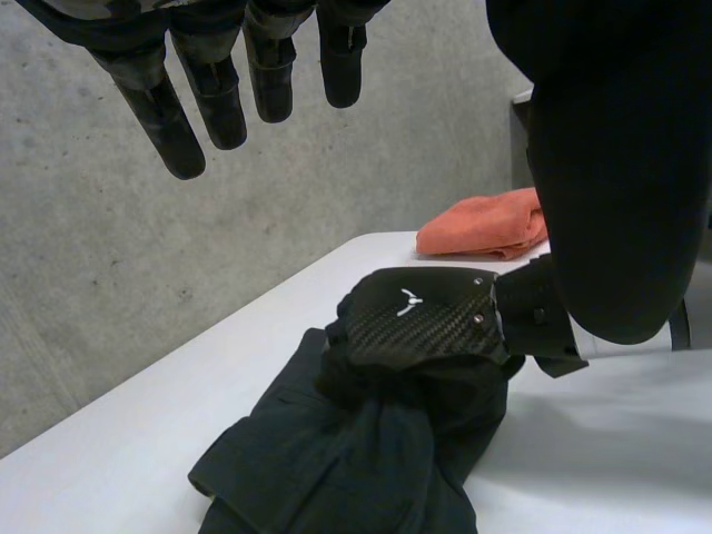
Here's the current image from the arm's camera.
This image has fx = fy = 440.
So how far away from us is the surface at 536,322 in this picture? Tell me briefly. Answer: I'd say 25.6 centimeters.
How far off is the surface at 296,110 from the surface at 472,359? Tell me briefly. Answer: I'd say 75.4 centimeters.
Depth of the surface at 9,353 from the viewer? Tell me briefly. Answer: I'd estimate 55.5 centimeters.
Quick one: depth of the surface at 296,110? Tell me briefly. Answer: Depth: 88.6 centimeters.
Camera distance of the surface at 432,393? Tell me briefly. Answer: Around 28.8 centimeters.
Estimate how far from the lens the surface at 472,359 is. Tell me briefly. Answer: The surface at 472,359 sits about 26.3 centimeters away.
